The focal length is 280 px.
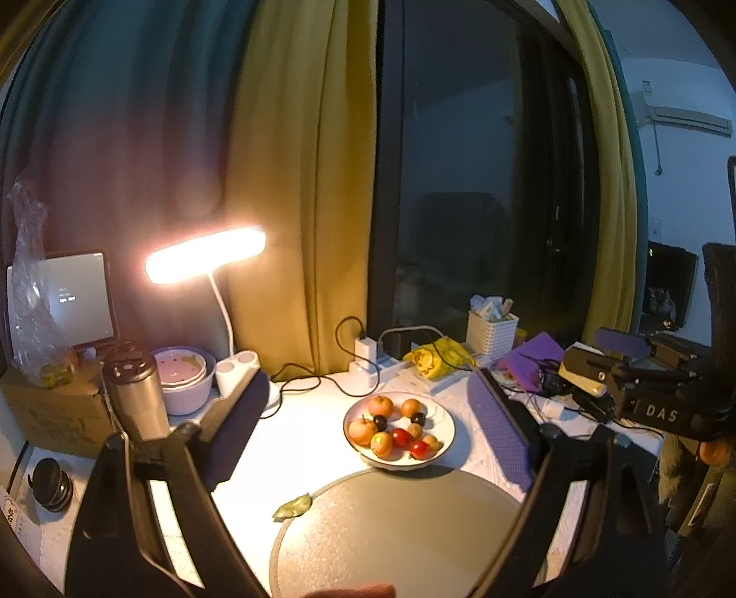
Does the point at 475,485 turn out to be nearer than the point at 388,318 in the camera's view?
Yes

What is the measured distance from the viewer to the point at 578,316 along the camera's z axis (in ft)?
2.92

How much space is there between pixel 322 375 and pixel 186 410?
30.2 centimetres

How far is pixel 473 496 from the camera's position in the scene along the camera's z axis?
28.8 cm

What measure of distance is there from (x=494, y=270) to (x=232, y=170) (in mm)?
869

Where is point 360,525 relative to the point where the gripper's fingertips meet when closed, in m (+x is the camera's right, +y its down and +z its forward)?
(-0.006, 0.239, 0.125)

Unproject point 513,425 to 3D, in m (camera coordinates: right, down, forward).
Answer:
(0.048, 0.041, 0.075)

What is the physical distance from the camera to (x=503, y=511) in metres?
0.25

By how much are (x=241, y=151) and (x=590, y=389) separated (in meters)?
0.76

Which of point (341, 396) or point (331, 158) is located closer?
point (331, 158)

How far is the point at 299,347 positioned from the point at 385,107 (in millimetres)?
562

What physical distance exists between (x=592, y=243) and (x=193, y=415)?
1.33m

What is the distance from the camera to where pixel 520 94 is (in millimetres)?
814

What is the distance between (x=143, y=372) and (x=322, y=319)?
35.3 cm

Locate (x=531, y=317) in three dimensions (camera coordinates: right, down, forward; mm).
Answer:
(736, 90, 1103)

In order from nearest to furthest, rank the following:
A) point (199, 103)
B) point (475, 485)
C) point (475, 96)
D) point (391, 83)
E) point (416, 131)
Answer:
1. point (475, 485)
2. point (199, 103)
3. point (391, 83)
4. point (416, 131)
5. point (475, 96)

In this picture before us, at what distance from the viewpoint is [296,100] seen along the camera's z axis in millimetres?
343

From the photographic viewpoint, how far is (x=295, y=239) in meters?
0.45

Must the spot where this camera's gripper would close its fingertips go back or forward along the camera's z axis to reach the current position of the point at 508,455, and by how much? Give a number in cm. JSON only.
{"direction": "back", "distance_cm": 5.6}

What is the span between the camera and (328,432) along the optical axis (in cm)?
42.5

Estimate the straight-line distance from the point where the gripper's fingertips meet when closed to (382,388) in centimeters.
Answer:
45.2

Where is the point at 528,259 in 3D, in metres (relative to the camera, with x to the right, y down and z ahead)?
(0.664, -0.153, 1.011)

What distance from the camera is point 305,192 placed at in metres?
0.45

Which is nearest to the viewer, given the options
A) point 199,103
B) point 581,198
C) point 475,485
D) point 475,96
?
point 475,485

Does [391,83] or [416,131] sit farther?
[416,131]

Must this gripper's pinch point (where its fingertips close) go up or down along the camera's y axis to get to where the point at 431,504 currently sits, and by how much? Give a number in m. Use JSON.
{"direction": "down", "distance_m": 0.234}

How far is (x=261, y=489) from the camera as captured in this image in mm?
293
